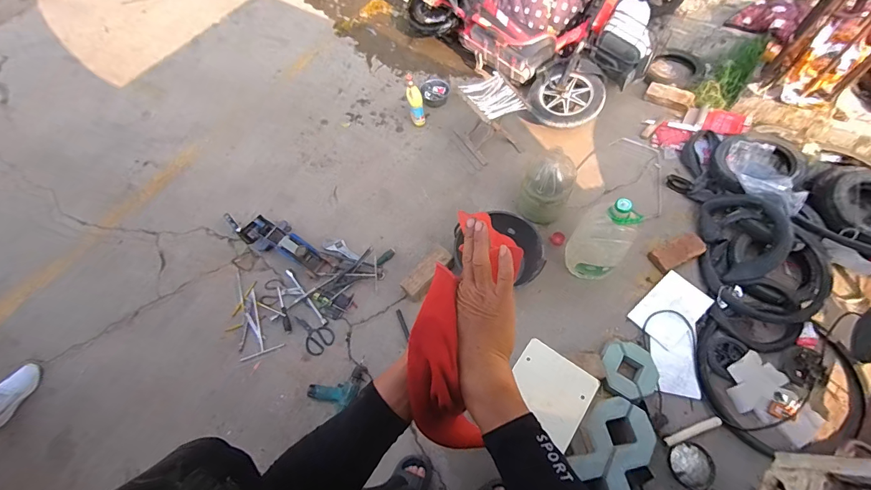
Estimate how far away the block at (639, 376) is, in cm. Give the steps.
Edges: (631, 341), (631, 400)
Actual size: about 23.1 cm
Size in the image = 400 - 341 = 59 px
Focal length: about 390 px
Depth = focal length * actual size / size in the image = 390 * 23.1 / 59 = 152.7 cm
